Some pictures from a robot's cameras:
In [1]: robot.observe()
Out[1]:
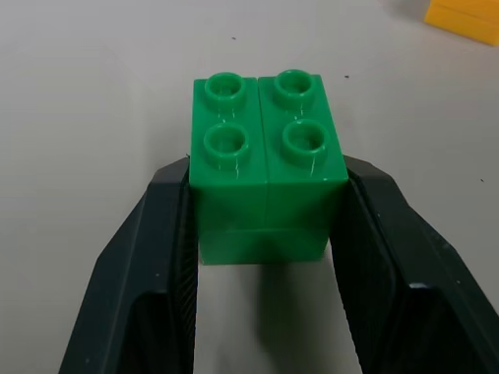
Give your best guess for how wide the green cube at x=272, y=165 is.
Approximately 3.1 centimetres.
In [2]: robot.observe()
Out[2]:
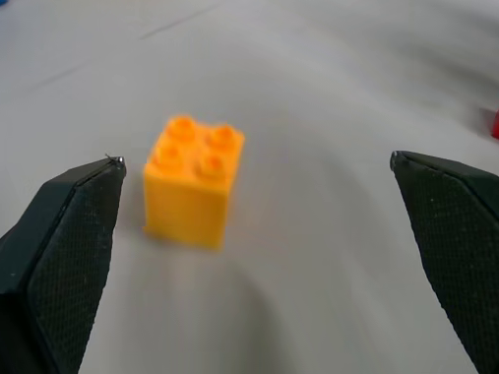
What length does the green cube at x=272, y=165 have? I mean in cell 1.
Approximately 4.5 centimetres.
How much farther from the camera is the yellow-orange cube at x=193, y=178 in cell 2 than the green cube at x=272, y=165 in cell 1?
5.3 centimetres.
